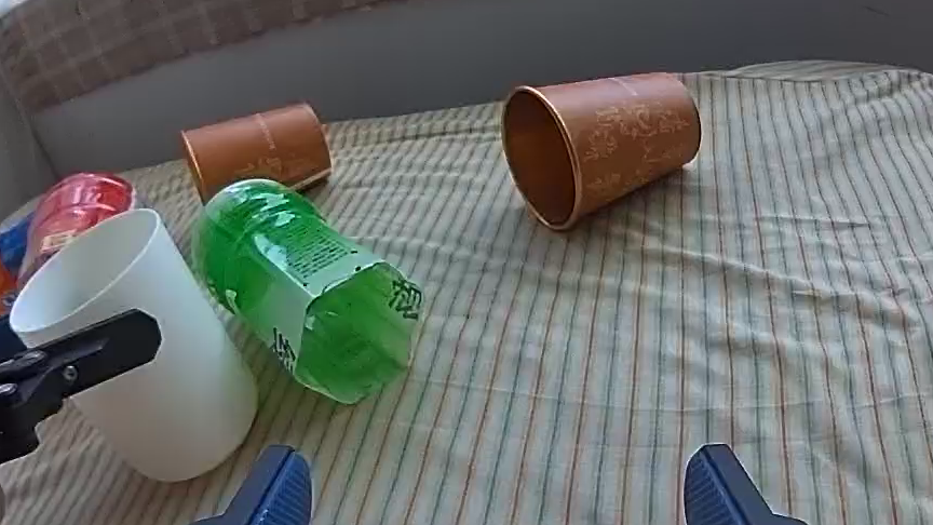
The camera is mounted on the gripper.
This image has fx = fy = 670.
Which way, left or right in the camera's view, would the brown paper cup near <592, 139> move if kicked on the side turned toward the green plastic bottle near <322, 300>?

right

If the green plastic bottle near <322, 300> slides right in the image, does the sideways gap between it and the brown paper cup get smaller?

yes

